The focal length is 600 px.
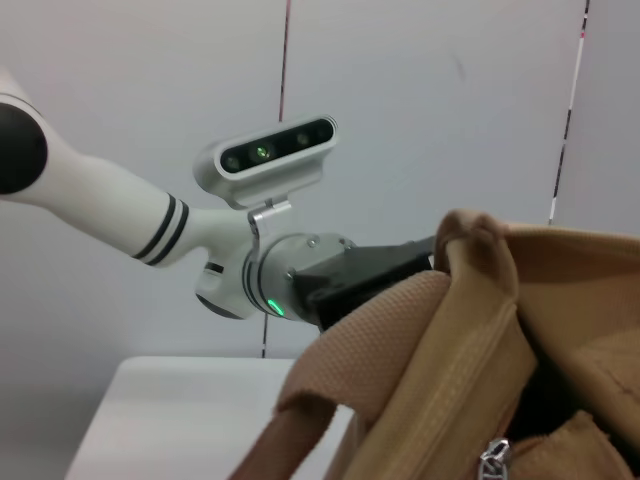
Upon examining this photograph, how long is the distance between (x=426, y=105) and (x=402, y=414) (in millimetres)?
658

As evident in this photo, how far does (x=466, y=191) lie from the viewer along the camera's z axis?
84.3 cm

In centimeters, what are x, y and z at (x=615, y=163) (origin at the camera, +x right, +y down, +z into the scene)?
(37.0, -10.0, 78.3)

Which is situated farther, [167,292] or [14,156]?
[167,292]

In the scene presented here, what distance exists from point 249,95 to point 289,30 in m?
0.09

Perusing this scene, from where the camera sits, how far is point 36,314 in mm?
797

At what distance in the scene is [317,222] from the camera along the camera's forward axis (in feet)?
2.73

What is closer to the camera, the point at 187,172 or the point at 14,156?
the point at 14,156

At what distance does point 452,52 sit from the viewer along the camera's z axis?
2.579 ft

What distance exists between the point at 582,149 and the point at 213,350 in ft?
1.88

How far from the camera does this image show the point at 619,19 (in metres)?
0.74

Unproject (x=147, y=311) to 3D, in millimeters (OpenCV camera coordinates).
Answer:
(-240, 94, 814)

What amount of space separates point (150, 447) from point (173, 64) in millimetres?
452

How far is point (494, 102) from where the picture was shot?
2.661ft

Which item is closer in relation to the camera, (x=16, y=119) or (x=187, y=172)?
(x=16, y=119)

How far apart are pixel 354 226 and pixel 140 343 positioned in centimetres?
33.2

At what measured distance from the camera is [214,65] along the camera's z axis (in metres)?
0.76

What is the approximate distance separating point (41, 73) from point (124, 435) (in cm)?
43.9

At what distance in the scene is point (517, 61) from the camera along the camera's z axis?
0.80 meters

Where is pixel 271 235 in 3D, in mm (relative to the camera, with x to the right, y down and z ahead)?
(-37, -4, 401)

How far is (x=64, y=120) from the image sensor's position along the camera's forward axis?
2.479 ft
